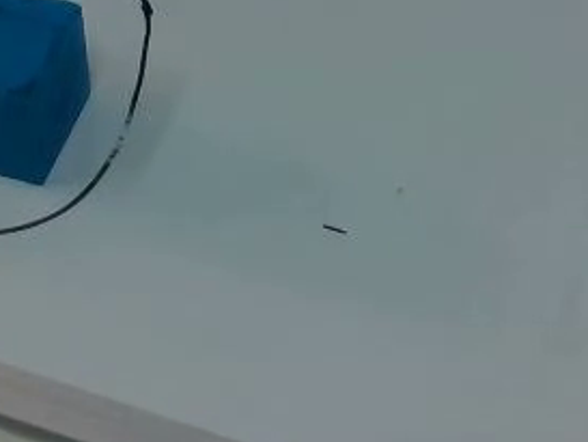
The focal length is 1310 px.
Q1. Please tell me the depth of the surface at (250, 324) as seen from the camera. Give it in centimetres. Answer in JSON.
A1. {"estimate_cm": 45.0}

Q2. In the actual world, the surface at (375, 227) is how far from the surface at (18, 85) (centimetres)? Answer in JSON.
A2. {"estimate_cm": 13.8}

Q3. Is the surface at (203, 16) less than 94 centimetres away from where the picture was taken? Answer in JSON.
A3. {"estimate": true}

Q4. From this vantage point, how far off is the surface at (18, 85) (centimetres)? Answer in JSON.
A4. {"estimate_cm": 44.1}

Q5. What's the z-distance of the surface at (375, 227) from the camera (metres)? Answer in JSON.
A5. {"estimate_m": 0.478}

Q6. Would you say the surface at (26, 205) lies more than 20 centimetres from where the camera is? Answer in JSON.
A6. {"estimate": true}

